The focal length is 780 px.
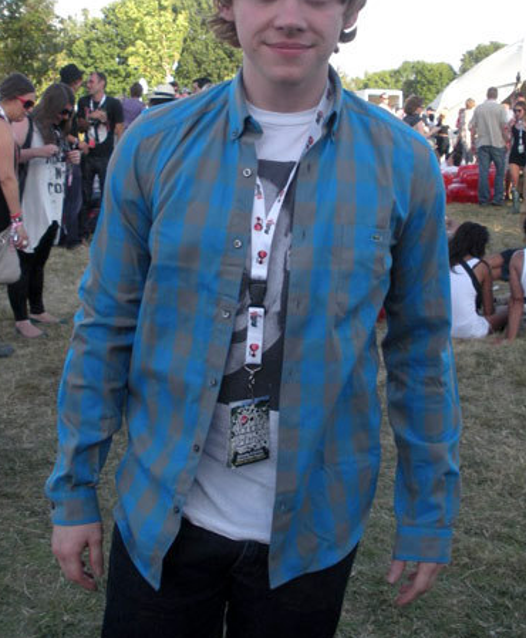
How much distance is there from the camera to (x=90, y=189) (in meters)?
10.2

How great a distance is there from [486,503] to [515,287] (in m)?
3.13

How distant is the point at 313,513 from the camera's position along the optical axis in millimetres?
1524

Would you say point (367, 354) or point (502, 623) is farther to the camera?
point (502, 623)

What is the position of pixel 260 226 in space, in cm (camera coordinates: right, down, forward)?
(0, -17, 145)

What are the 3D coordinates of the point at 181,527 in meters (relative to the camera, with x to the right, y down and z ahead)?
(-0.16, 0.40, 1.52)

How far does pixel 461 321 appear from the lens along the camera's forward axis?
674 centimetres

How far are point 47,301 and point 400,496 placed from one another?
6.46 metres

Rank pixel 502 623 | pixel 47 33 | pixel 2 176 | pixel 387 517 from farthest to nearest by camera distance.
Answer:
pixel 47 33
pixel 2 176
pixel 387 517
pixel 502 623

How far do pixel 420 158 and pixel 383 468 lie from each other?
300 cm

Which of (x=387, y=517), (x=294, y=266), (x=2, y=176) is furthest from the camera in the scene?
(x=2, y=176)

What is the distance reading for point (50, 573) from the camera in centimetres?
328

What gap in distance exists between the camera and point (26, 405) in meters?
4.99

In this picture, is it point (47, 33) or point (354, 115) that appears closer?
point (354, 115)

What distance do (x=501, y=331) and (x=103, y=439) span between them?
19.9 feet

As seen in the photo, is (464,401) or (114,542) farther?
(464,401)

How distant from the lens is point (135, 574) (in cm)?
153

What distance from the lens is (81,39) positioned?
52.0 metres

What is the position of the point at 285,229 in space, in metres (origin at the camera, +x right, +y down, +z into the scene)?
(0.04, -0.17, 1.45)

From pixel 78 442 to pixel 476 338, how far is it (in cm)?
569

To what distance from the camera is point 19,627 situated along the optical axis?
293 cm

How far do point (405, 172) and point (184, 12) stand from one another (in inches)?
2453

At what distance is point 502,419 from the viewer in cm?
499
